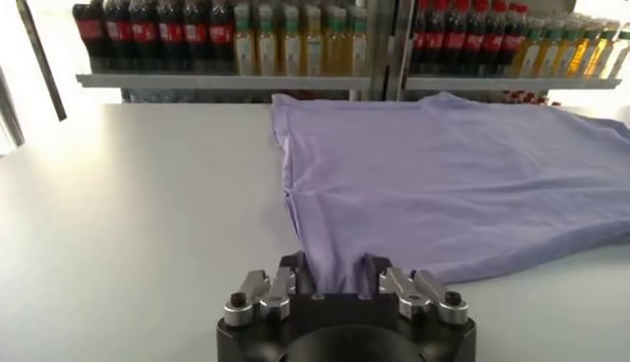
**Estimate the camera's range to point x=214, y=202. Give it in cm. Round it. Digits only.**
30

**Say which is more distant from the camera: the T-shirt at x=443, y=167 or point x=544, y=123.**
point x=544, y=123

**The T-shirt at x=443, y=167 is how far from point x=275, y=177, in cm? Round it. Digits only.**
19

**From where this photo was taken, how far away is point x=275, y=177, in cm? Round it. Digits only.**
34

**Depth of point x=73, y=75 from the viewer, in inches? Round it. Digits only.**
60

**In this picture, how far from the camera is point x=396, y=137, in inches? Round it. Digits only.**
17

